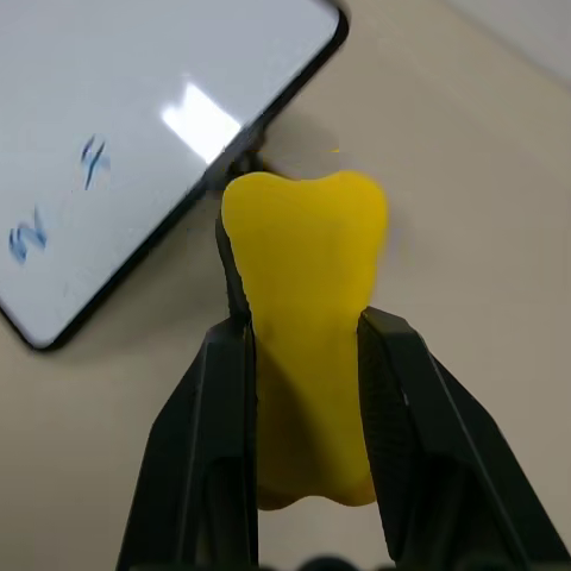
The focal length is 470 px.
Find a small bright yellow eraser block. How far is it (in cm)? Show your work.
Pixel: (306, 237)
Edges: (305, 181), (309, 495)
Size in pixels = √((309 - 305)² + (495 - 181)²) = 314 px
Physical size ≈ 6.5 cm
Depth = focal length × physical size / size in pixels = 470 × 6.5 / 314 = 9.7 cm
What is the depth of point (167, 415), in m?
0.068
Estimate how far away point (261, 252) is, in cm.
9.5
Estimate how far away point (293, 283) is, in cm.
9.5
